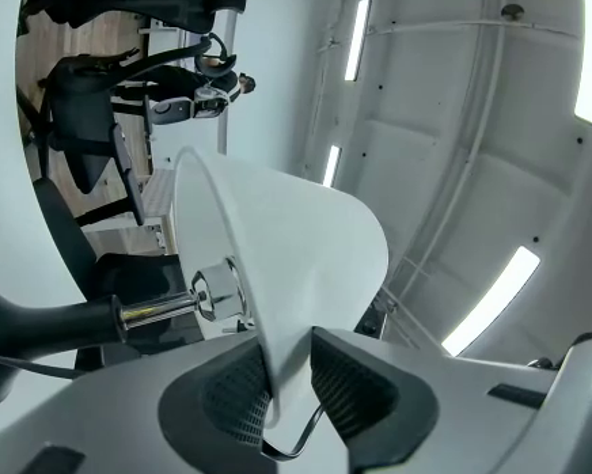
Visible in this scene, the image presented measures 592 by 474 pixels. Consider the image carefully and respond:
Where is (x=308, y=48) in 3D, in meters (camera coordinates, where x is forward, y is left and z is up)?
(2.749, -0.237, 3.262)

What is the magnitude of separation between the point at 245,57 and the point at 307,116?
1.50 meters

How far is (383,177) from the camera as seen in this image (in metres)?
2.77

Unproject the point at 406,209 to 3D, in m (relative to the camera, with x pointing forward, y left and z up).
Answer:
(2.506, -1.459, 0.347)

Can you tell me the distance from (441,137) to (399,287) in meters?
1.99

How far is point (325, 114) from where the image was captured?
325.8cm

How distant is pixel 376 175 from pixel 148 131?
2847 mm

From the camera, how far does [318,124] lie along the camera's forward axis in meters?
3.35

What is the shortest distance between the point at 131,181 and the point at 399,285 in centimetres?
304.7

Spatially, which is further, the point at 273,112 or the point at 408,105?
the point at 273,112

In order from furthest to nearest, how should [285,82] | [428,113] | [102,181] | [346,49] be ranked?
[285,82] → [346,49] → [428,113] → [102,181]

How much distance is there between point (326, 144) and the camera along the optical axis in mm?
3537

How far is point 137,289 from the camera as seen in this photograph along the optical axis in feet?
2.28

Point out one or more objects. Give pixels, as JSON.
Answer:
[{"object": "shade", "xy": [291, 257]}]

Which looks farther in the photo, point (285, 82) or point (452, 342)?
point (285, 82)

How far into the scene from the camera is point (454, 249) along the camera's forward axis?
6.777ft

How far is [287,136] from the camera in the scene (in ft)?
11.66

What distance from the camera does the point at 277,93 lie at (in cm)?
304.8
